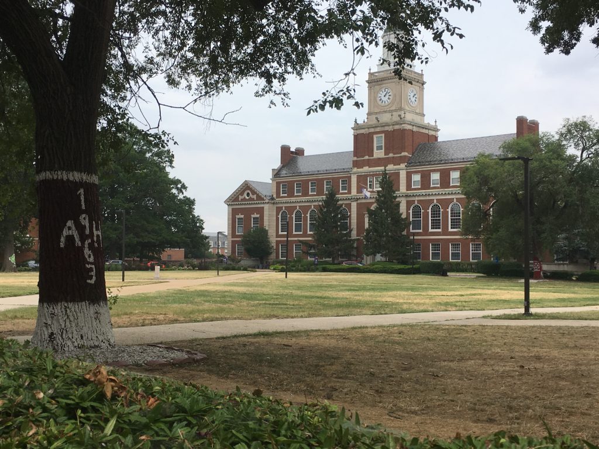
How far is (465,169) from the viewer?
60.1m

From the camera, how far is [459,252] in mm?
78250

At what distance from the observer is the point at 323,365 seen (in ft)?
30.0

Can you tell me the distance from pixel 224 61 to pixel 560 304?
16.7m

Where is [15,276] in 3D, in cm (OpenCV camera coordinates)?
(-2231, 407, 5116)

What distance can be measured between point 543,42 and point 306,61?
14.4 feet

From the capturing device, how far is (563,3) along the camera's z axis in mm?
9945

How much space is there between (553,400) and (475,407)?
0.93m

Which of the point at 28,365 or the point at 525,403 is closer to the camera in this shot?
the point at 28,365

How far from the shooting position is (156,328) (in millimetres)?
13789

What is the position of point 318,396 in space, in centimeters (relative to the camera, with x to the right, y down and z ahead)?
(21, 189, 718)

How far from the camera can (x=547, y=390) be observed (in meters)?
7.52

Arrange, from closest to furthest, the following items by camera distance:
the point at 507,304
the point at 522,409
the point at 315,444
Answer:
the point at 315,444 → the point at 522,409 → the point at 507,304

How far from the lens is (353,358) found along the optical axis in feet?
32.1

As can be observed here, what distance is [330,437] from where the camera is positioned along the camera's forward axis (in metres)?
3.51

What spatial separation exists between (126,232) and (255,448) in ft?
257

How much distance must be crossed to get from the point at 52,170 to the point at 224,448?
6530mm

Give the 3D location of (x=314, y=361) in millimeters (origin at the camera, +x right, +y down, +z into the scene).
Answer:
(218, 1994, 9508)

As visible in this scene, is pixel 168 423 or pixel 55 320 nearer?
pixel 168 423

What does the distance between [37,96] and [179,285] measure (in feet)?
91.8

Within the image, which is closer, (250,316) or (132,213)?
(250,316)

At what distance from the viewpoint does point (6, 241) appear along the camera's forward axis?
68.8 metres

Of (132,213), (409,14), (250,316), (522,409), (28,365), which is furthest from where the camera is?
(132,213)
